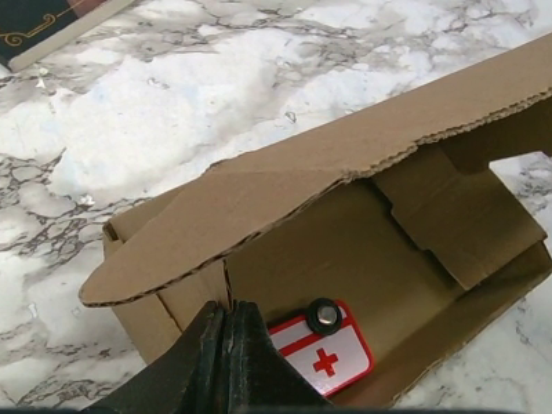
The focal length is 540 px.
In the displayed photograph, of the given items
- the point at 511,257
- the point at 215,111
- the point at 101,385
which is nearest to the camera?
the point at 101,385

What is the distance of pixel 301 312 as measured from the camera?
0.823ft

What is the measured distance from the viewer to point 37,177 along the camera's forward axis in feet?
0.825

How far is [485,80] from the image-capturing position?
16.1 centimetres

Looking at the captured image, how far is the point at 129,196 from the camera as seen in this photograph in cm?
26.2

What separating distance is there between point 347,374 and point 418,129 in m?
0.130

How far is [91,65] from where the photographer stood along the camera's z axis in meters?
0.300

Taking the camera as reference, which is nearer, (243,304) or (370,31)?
(243,304)

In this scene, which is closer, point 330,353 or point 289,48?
point 330,353

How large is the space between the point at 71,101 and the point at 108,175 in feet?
0.163

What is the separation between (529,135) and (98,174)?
198 mm

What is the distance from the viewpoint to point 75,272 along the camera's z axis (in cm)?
23.2

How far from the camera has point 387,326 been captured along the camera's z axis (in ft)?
0.856

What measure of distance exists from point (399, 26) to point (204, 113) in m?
0.188

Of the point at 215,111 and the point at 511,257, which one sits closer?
the point at 511,257

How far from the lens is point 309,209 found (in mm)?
283

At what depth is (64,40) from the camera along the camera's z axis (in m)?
0.299

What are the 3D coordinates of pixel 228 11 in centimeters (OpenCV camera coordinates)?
(-3.2, -12.7, 36.1)

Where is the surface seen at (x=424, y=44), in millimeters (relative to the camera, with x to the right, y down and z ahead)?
(109, -119, 412)

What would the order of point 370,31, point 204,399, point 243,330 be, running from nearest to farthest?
point 204,399 → point 243,330 → point 370,31

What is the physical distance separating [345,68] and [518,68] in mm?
212

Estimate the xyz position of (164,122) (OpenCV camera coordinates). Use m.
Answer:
(-0.060, -0.045, 0.294)

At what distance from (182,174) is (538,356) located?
0.211 meters
